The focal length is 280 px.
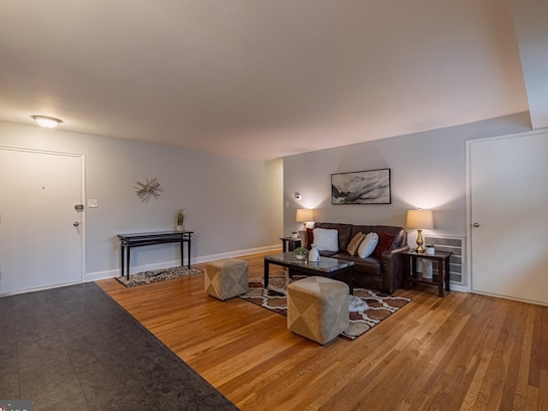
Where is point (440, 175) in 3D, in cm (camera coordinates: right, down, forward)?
(242, -43, 399)

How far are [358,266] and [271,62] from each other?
2.83 meters

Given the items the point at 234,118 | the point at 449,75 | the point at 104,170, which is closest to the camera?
the point at 449,75

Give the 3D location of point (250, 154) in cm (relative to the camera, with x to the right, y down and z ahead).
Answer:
(-49, -111, 614)

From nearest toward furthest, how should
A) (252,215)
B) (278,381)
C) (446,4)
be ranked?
(446,4) < (278,381) < (252,215)

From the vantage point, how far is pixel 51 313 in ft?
10.7

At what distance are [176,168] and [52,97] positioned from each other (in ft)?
8.30

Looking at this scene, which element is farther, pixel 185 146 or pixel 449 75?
pixel 185 146

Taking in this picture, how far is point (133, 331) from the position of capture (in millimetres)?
2747

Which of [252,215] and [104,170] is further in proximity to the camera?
[252,215]

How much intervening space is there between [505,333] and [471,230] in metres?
1.54

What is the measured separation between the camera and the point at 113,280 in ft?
14.8

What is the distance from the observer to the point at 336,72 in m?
2.43

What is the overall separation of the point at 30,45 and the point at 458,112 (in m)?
4.16

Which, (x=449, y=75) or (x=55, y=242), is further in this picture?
(x=55, y=242)

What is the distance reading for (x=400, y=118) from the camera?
11.7ft

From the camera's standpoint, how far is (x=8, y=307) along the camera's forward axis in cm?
343

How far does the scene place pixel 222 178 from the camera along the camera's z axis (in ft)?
20.4

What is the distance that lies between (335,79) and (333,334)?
228 centimetres

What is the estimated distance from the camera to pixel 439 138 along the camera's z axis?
3.99 metres

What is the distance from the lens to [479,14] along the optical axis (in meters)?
1.65

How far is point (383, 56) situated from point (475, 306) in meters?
2.98

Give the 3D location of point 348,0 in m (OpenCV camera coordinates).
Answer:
(0.42, -1.15, 1.57)
